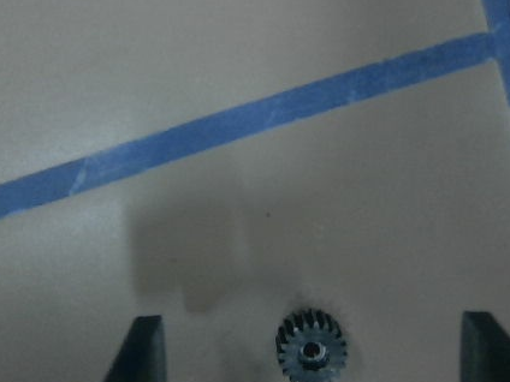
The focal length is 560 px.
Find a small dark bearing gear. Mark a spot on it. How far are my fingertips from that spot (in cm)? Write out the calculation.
Where the fingertips would meet: at (309, 333), depth: about 16.0 cm
Small dark bearing gear: at (309, 340), depth: about 17.6 cm
Forward = object depth - fingertip depth = 17.6 - 16.0 = 1.6 cm
Right of the fingertips: about 0.1 cm
Down from the fingertips: about 0.8 cm
Straight-line distance = sqrt(forward^2 + right^2 + down^2) = sqrt(1.6^2 + 0.1^2 + 0.8^2) = 1.8 cm
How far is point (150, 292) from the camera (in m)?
0.18
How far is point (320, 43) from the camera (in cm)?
17.3
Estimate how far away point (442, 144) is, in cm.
17.8
